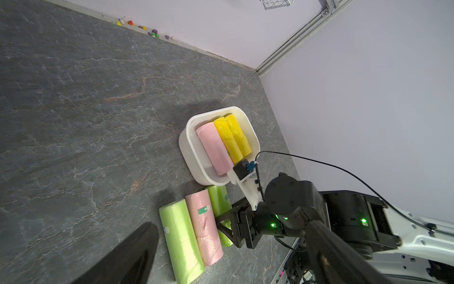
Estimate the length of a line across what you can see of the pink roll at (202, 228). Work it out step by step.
Actual size ≈ 4.6 cm
Edges: (194, 230), (215, 225)
Apparent size = √((215 − 194)² + (230 − 225)²) = 22 px
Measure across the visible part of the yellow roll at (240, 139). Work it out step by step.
Actual size ≈ 11.8 cm
Edges: (228, 115), (248, 153)
Apparent size = √((248 − 228)² + (153 − 115)²) = 43 px
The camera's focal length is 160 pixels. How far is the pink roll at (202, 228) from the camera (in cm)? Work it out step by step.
Distance = focal length × actual size ÷ apparent size = 160 × 4.6 ÷ 22 = 33.5 cm
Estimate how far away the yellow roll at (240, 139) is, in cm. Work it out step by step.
Distance = focal length × actual size ÷ apparent size = 160 × 11.8 ÷ 43 = 43.9 cm
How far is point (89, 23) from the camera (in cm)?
34.1
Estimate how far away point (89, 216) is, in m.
0.243
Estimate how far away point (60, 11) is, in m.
0.311
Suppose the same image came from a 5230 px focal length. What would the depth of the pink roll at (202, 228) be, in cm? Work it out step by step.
Distance = focal length × actual size ÷ apparent size = 5230 × 4.6 ÷ 22 = 1093.5 cm
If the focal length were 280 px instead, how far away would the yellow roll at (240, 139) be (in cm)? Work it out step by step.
Distance = focal length × actual size ÷ apparent size = 280 × 11.8 ÷ 43 = 76.8 cm
